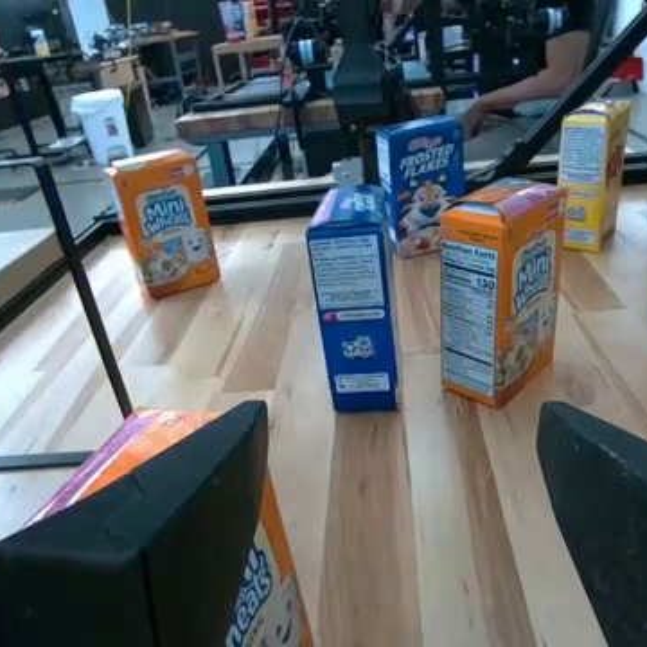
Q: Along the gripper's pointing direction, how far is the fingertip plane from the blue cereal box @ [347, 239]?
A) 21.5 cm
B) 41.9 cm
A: A)
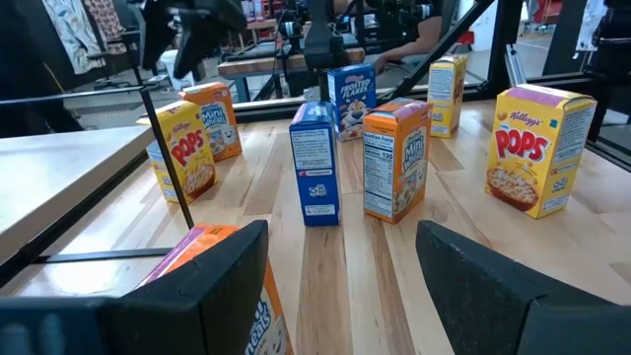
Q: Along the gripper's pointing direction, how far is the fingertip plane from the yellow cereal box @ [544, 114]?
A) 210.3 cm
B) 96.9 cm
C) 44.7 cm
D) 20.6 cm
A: D)
